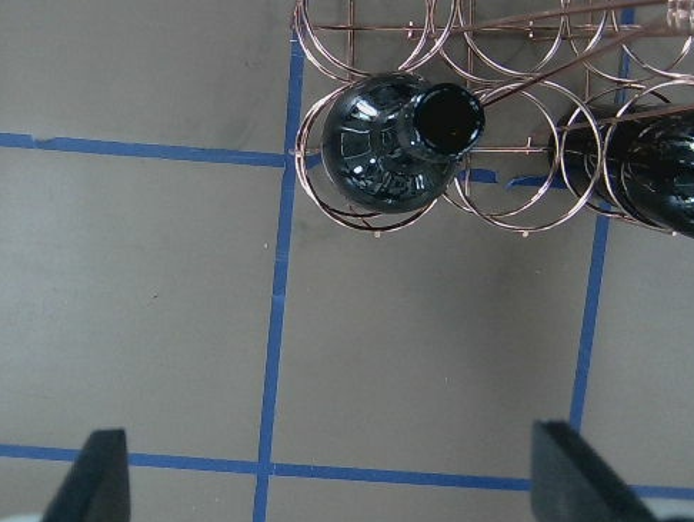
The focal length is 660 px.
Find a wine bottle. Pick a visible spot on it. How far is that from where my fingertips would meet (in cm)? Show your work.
Where the fingertips would meet: pixel (325, 438), depth ≈ 16.0 cm
Wine bottle: pixel (401, 130), depth ≈ 24.8 cm
Ahead = object depth - fingertip depth = 24.8 - 16.0 = 8.8 cm
Right of the fingertips ≈ 3.4 cm
Down from the fingertips ≈ -8.2 cm
Total distance = sqrt(ahead^2 + right^2 + down^2) = sqrt(8.8^2 + 3.4^2 + (-8.2)^2) = 12.5 cm
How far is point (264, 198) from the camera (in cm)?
49.2
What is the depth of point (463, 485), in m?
0.516
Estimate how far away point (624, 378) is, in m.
0.510
